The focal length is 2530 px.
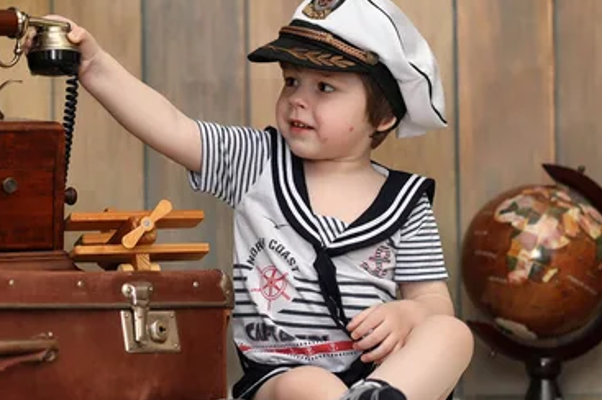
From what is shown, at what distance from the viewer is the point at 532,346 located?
6095mm

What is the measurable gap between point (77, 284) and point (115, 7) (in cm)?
217

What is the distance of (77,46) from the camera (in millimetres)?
4811

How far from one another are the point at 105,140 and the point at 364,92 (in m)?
1.39

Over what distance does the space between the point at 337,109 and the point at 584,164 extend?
5.07 ft

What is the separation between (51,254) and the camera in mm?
4488

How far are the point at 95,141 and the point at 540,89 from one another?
3.74 feet

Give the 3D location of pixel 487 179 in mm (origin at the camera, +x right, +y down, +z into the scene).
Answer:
(476, -52, 6451)

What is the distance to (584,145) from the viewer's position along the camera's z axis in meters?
6.47

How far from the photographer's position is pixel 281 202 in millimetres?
5095

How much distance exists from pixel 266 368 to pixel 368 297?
27cm

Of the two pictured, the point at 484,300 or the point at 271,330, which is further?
the point at 484,300

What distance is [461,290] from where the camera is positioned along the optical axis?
643 cm

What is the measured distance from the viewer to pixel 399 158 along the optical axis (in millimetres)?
6472

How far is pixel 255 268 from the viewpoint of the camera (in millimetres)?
5082

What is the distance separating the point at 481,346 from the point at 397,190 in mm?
1318

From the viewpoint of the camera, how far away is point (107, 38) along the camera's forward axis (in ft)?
20.8

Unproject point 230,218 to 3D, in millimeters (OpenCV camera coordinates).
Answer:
(-178, 48, 6388)

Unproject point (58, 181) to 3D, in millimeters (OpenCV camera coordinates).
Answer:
(-433, -34, 4521)

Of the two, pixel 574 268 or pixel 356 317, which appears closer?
pixel 356 317
